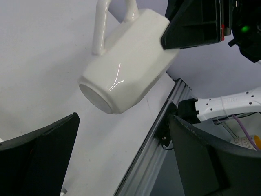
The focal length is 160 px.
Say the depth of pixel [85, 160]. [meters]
0.424 meters.
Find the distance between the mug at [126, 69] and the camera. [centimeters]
16.0 centimeters.
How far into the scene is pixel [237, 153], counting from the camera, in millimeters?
64 millimeters.
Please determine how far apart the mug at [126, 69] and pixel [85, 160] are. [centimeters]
34.7 centimeters.
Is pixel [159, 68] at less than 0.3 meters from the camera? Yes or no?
Yes.
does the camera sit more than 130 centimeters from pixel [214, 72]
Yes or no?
No.
